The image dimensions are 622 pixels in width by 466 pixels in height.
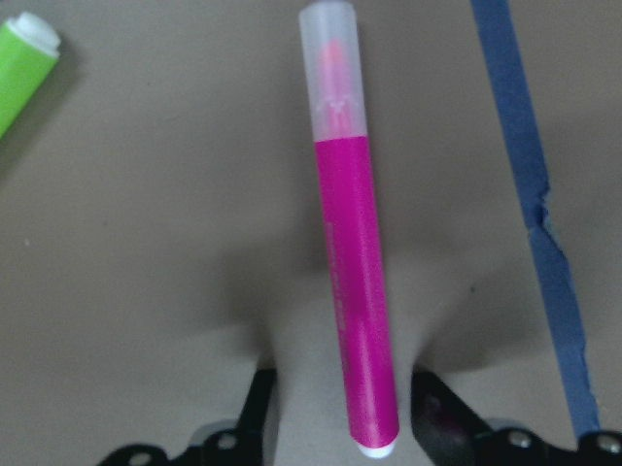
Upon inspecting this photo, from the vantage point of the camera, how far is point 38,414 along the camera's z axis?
156 millimetres

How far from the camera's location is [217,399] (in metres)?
0.151

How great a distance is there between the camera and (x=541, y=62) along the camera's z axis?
129 mm

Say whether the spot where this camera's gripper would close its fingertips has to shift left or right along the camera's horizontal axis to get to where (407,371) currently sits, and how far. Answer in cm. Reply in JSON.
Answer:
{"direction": "right", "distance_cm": 1.9}

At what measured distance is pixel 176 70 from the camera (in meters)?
0.135

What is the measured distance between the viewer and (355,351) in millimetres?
134

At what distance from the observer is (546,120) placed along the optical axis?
131mm

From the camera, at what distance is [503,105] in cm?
13.1

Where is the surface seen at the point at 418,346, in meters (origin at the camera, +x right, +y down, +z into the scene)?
(0.034, 0.036, 0.144)

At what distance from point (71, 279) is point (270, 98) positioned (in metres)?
0.087

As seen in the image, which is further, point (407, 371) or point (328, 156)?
point (407, 371)

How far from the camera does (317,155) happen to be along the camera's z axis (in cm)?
13.0

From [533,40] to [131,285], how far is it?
0.142m

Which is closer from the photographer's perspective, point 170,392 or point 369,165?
point 369,165

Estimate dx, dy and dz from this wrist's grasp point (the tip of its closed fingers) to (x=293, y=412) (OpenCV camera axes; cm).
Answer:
(-1.8, 0.2, -1.0)

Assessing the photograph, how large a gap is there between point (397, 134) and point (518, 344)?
7.6cm

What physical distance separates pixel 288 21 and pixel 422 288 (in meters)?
0.090

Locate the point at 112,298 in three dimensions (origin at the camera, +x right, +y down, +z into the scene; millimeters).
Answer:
(-66, 21, 148)

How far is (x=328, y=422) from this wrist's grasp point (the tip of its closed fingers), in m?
0.013

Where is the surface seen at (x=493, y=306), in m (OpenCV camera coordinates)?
(0.056, 0.023, 0.141)

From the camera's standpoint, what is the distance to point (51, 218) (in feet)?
0.474

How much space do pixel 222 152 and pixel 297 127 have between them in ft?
0.080
